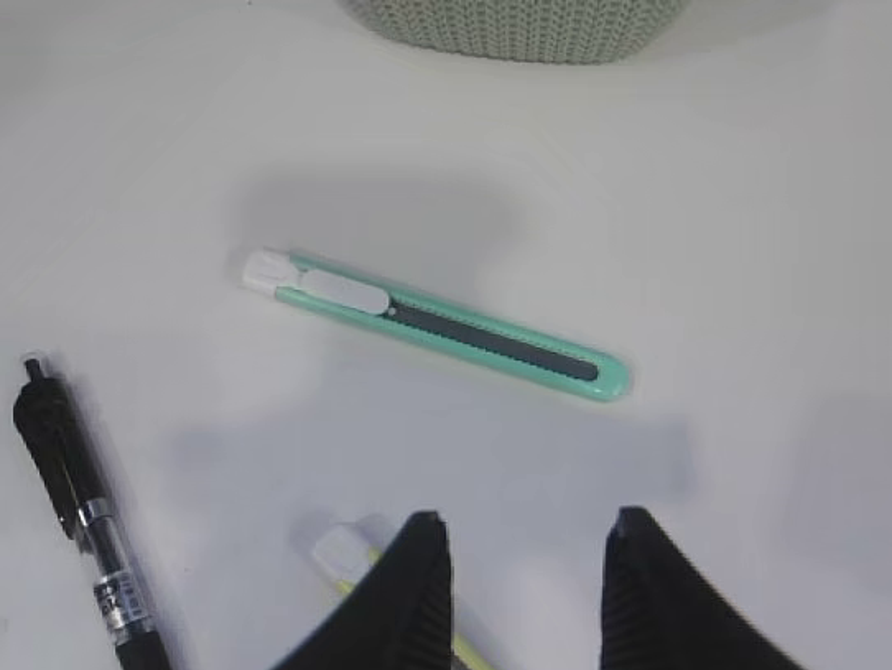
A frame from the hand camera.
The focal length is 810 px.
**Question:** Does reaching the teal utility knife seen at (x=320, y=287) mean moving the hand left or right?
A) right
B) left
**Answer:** B)

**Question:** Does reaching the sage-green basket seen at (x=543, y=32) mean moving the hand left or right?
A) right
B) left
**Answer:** A)

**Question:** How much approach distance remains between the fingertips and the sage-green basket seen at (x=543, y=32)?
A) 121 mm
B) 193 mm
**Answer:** B)

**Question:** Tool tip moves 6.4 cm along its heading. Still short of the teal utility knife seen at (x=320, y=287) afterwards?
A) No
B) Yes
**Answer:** B)

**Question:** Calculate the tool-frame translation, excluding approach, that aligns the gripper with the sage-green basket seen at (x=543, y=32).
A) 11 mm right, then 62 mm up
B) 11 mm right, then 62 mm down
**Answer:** A)

